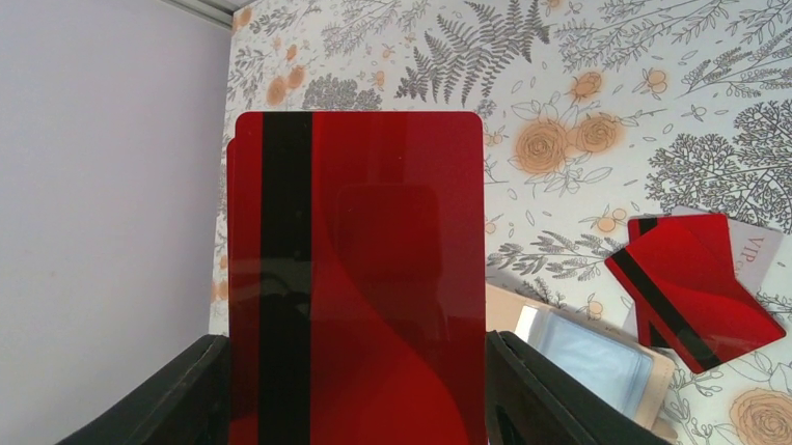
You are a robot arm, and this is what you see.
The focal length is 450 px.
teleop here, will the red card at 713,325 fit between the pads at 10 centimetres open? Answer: Yep.
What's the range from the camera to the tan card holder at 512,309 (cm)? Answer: About 34.8 centimetres from the camera.
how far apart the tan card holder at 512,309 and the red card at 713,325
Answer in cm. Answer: Approximately 12.4 centimetres.
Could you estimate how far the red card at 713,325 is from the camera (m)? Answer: Estimated at 0.272 metres.
